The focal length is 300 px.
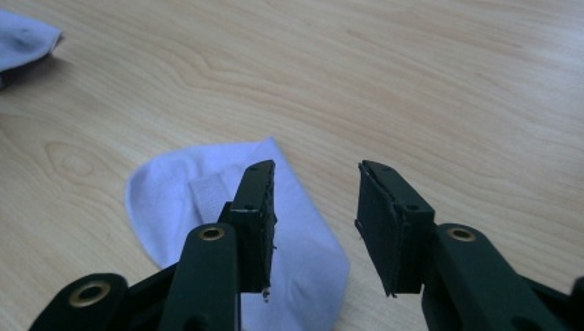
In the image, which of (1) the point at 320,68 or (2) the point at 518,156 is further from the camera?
(1) the point at 320,68

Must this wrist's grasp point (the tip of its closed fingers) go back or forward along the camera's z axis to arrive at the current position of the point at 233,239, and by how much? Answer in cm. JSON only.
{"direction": "back", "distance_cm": 4.5}

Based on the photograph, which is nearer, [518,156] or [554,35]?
[518,156]

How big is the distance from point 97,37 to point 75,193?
16.6cm

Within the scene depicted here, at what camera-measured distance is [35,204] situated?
0.576ft

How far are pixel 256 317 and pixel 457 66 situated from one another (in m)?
0.239

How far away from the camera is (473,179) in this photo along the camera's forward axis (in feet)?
0.601

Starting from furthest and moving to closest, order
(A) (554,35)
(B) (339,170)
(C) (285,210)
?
(A) (554,35) > (B) (339,170) > (C) (285,210)

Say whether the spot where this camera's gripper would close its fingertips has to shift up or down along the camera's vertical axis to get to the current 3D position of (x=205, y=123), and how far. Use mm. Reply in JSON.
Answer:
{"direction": "up", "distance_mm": 36}

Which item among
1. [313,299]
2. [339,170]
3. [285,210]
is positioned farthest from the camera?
[339,170]

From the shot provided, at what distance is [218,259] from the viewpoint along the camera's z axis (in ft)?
0.198

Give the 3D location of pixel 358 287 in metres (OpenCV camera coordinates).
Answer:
(0.034, 0.061, 0.149)

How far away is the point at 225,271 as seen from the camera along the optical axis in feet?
0.188

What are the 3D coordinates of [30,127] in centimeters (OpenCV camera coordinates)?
(-18.4, -2.7, 21.0)

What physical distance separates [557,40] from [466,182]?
0.637 feet

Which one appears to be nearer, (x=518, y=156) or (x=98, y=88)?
(x=518, y=156)

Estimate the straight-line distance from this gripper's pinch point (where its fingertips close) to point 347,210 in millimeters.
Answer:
67

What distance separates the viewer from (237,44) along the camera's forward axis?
262 millimetres

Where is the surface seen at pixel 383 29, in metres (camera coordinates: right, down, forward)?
(0.084, -0.124, 0.273)

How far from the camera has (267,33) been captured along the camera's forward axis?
271mm

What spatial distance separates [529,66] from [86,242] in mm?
341

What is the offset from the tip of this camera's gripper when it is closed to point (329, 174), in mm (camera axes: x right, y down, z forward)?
(15, -1, 74)

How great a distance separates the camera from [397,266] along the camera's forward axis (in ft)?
0.239

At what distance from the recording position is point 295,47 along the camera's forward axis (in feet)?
0.850

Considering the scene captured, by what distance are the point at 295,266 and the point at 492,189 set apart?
0.421ft

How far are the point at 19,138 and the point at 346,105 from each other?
0.749ft

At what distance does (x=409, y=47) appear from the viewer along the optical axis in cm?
25.8
